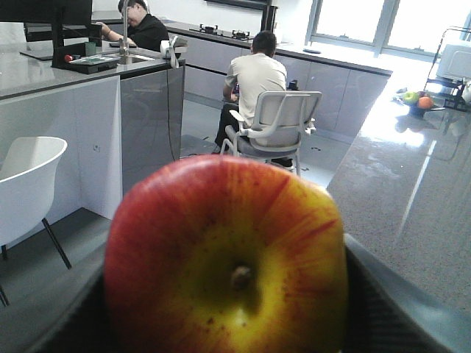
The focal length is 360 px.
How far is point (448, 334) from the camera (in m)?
0.068
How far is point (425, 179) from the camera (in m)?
1.342
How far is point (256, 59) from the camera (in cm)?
255.8
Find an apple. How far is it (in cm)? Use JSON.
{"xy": [229, 265], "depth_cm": 9.3}
